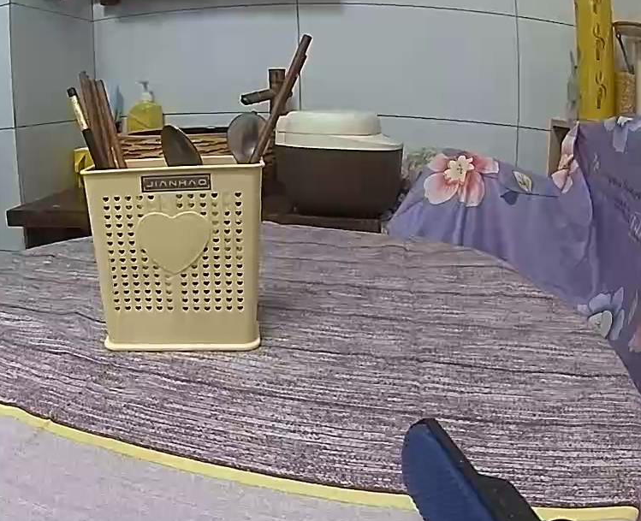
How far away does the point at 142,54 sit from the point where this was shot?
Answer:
Estimated at 1339 mm.
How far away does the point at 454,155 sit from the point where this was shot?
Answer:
Estimated at 967 mm.
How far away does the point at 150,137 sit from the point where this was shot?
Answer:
Estimated at 979 mm.
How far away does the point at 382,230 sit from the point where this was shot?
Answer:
Estimated at 956 mm.
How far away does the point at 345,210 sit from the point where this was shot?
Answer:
Estimated at 949 mm.
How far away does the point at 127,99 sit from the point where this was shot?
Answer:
Estimated at 1378 mm.
